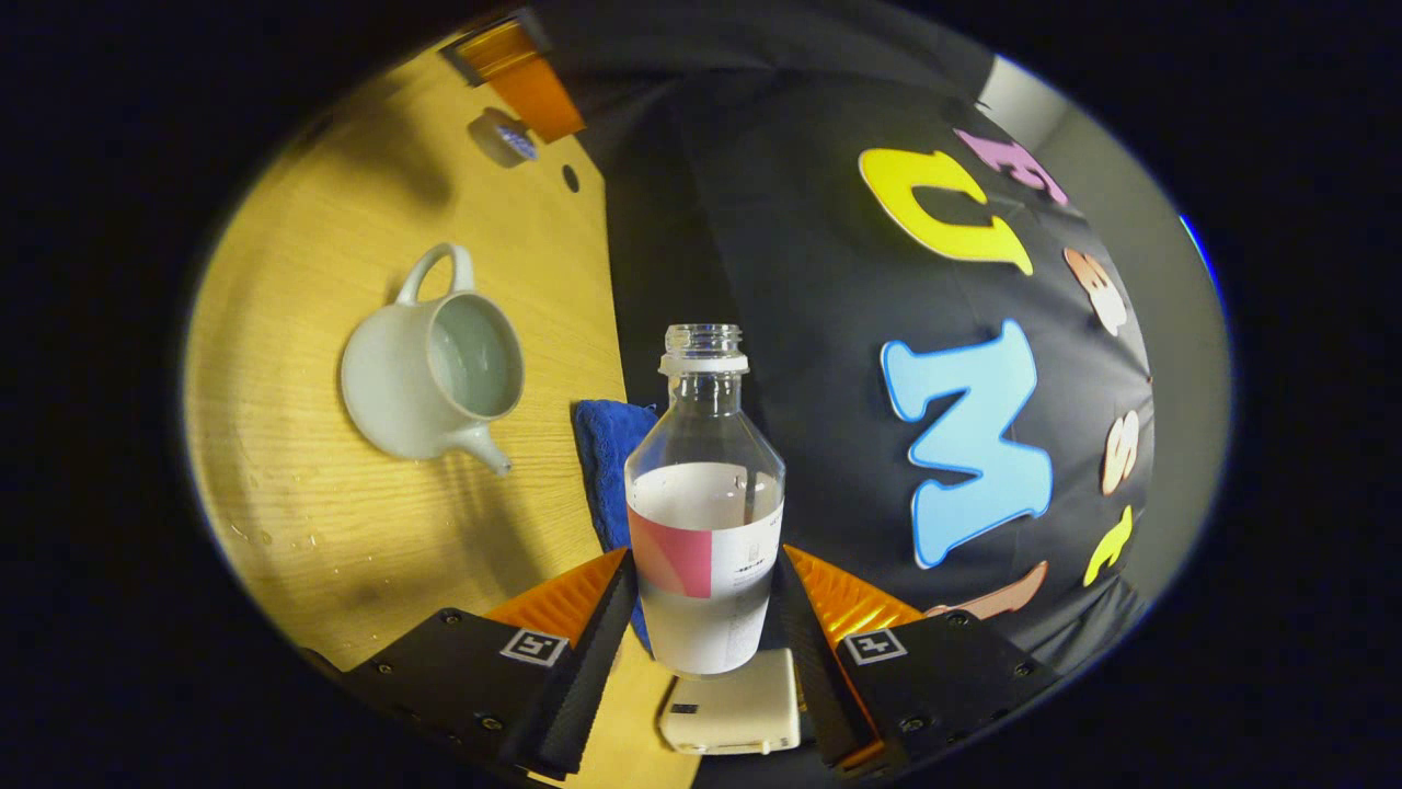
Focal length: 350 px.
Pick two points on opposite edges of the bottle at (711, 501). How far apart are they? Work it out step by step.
True span ≈ 5.1 cm
Edges: (627, 501), (783, 501)
Span in the image = 783 - 627 = 156 px
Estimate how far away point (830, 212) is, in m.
0.414
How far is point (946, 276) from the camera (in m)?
0.393
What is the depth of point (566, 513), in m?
0.284
